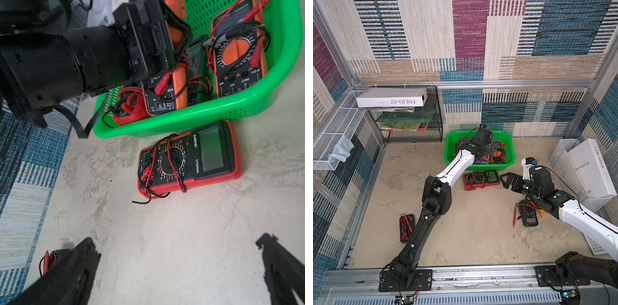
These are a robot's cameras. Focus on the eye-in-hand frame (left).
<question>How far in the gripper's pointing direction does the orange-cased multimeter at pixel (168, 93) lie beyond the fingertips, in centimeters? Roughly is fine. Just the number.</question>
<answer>20</answer>
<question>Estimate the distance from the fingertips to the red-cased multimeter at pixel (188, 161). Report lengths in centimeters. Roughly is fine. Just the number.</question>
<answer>19</answer>
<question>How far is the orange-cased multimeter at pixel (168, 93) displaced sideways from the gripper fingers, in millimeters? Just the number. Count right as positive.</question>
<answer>-16</answer>
